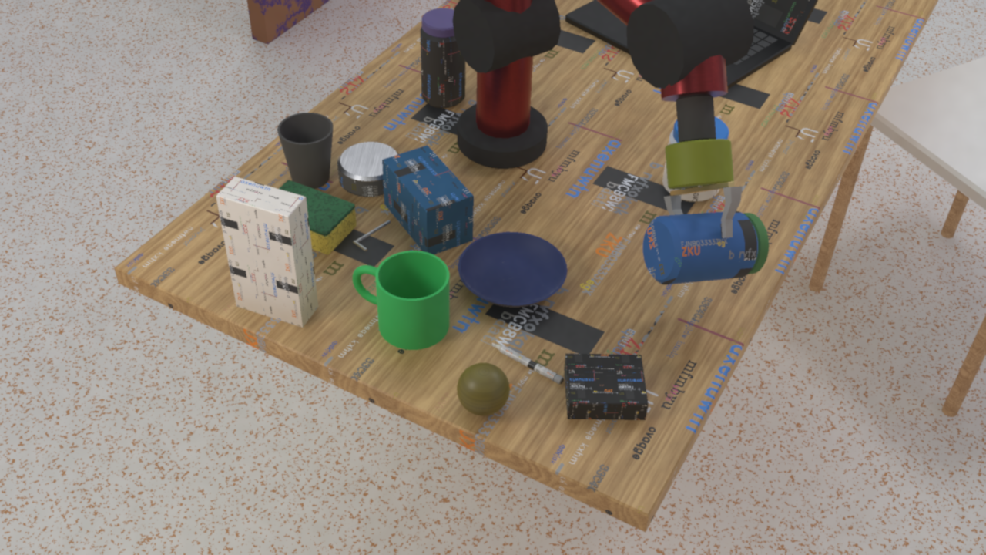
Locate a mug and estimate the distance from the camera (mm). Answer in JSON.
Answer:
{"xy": [409, 283], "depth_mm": 1288}

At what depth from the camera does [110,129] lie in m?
2.646

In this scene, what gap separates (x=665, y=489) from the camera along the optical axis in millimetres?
1130

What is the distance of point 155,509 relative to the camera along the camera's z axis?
185.3 centimetres

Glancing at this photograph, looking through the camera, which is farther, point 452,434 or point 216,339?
point 216,339

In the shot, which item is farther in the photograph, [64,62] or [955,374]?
[64,62]

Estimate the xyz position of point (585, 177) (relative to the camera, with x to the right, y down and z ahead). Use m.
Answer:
(0.127, -0.136, 1.495)

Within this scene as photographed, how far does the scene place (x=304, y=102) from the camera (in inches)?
108.45

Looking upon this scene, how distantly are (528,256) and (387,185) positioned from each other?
0.205 meters

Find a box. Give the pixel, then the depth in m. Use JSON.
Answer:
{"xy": [605, 387], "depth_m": 1.181}

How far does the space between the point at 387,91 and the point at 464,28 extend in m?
0.261

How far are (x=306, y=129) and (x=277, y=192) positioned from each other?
293mm

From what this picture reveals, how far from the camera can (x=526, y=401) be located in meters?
1.199

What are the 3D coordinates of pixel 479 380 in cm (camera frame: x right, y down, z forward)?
(-1.4, 10.8, 114.7)

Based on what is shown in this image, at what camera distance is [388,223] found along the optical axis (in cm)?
141.3

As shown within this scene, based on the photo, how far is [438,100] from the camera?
1.593 metres

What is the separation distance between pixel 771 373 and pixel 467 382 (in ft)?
3.684

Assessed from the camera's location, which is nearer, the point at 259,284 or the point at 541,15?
the point at 259,284

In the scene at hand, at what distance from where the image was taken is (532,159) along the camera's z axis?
1.509 m
